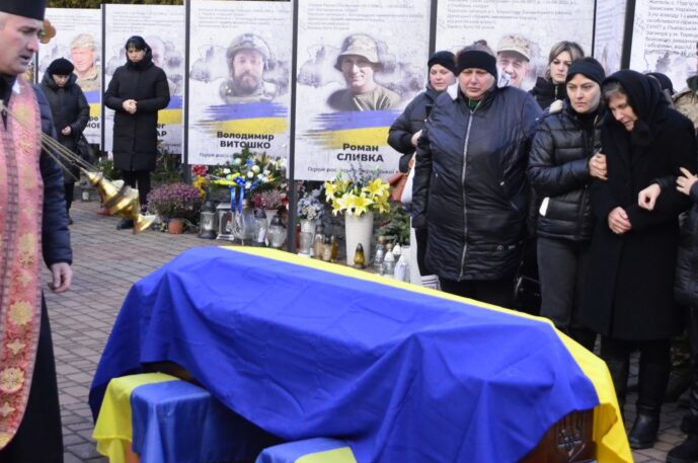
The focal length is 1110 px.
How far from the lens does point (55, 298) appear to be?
340 inches

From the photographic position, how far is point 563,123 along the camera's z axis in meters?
5.78

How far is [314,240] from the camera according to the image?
10731 millimetres

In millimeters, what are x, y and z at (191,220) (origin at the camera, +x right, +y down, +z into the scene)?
(-1758, -125, 12341)

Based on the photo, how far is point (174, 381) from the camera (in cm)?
462

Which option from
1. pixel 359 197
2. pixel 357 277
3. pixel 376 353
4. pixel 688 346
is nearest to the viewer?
pixel 376 353

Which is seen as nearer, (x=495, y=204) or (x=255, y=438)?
(x=255, y=438)

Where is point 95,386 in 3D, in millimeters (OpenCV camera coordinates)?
(-1152, 705, 5007)

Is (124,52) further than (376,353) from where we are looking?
Yes

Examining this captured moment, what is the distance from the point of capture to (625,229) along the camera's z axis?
5.49 meters

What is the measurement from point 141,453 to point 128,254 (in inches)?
256

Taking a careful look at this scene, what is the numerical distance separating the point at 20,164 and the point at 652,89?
3.04 meters

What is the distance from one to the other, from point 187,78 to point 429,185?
601cm

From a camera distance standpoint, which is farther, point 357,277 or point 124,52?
point 124,52

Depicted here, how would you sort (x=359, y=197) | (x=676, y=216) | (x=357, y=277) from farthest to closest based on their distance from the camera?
(x=359, y=197)
(x=676, y=216)
(x=357, y=277)

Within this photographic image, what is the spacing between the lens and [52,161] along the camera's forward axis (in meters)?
4.45

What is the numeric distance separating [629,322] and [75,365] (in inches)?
128

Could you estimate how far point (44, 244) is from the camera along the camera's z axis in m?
4.54

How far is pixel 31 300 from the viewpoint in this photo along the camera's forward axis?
4.32 m

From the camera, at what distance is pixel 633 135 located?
548cm

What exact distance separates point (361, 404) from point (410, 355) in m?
0.29

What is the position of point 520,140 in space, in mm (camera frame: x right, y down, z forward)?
(906, -483, 5897)

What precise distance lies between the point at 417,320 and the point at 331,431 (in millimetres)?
499
